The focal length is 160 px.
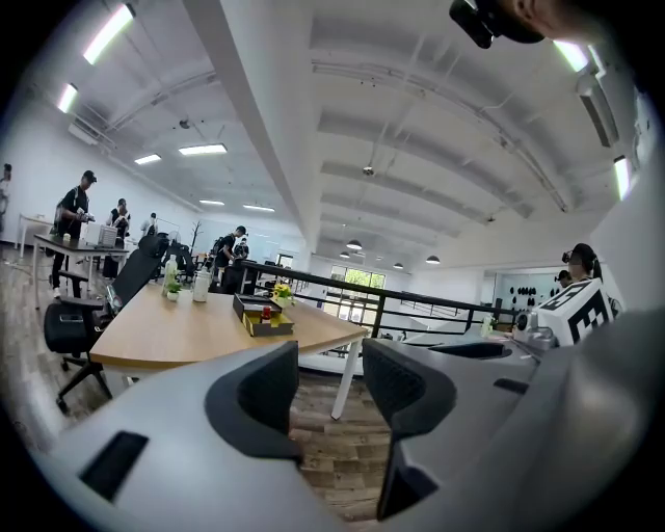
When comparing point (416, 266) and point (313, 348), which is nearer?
point (313, 348)

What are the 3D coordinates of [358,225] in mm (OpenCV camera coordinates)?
(954, -1515, 5716)

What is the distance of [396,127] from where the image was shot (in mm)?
2040

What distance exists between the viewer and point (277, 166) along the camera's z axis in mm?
1587

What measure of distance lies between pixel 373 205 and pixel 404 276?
11.206ft

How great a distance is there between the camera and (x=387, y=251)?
6.27m

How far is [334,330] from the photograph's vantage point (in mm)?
818

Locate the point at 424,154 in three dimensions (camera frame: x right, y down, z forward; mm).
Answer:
(1664, -2057, 2274)

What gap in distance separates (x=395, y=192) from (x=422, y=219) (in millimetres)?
1805

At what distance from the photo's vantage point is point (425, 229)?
523.7cm

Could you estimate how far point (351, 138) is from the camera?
2.56 meters

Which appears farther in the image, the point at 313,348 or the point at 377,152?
the point at 377,152

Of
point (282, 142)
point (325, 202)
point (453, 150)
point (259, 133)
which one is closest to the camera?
point (259, 133)

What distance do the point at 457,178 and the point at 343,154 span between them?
8.896ft

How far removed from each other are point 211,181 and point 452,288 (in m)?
9.50

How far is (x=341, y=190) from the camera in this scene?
4.53 metres

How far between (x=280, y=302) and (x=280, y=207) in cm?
501.1

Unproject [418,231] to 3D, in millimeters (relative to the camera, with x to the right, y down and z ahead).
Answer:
(3283, -1369, 5578)

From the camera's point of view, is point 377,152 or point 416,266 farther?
point 416,266

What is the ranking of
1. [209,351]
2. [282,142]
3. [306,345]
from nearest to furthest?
[209,351] < [306,345] < [282,142]

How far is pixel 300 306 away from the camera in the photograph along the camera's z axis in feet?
4.11

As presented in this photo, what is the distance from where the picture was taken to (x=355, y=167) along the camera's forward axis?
3466 millimetres

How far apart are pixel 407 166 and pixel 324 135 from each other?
193.3cm
